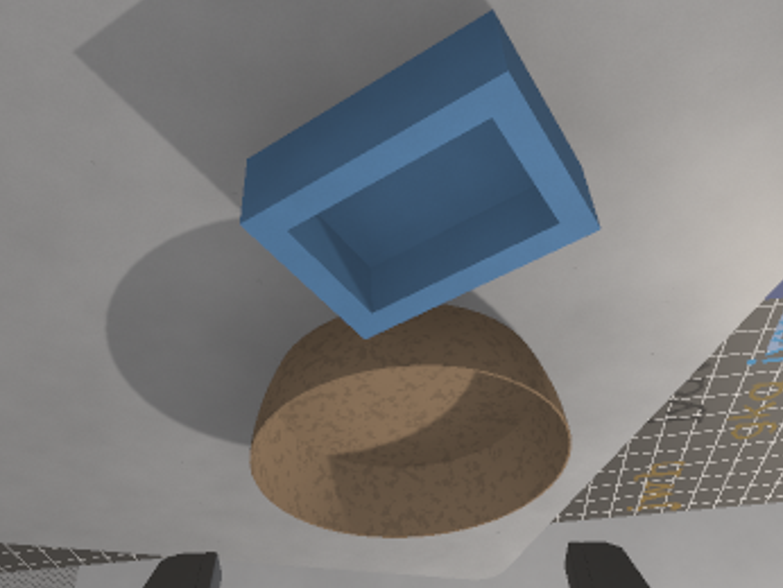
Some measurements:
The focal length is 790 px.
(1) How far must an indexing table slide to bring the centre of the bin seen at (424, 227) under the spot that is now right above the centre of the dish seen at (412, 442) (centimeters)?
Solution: 11.3
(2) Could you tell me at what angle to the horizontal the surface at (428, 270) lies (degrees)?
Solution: 89
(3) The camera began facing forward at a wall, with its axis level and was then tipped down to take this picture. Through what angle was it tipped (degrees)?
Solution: 44
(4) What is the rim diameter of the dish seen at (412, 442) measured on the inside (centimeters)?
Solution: 11.8
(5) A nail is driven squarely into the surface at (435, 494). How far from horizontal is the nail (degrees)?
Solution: 12
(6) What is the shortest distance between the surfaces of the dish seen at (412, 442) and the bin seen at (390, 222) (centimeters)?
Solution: 0.9
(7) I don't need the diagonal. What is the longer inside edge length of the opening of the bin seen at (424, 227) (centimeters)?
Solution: 6.2
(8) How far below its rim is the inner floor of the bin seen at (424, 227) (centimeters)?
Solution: 1.9
